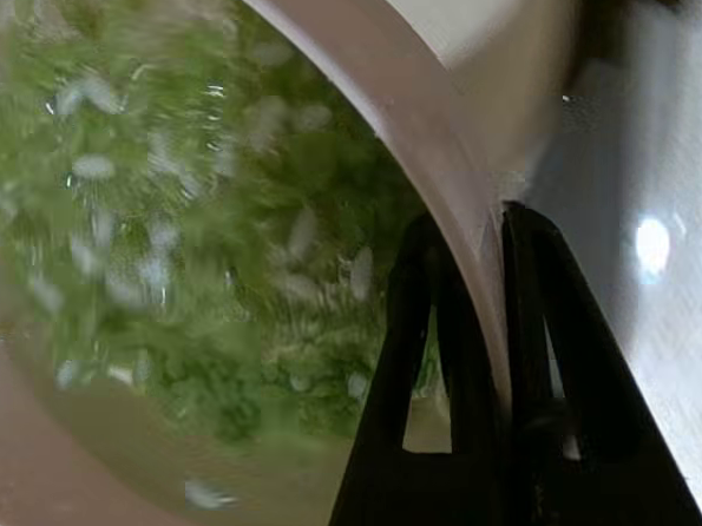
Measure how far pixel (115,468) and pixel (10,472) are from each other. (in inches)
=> About 1 in.
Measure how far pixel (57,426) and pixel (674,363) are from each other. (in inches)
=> About 12 in.
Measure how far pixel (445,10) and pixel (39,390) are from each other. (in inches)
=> About 8 in.
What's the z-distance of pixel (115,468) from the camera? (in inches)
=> About 7 in.
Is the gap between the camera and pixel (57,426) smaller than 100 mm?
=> No.
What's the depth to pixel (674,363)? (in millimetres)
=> About 367 mm.
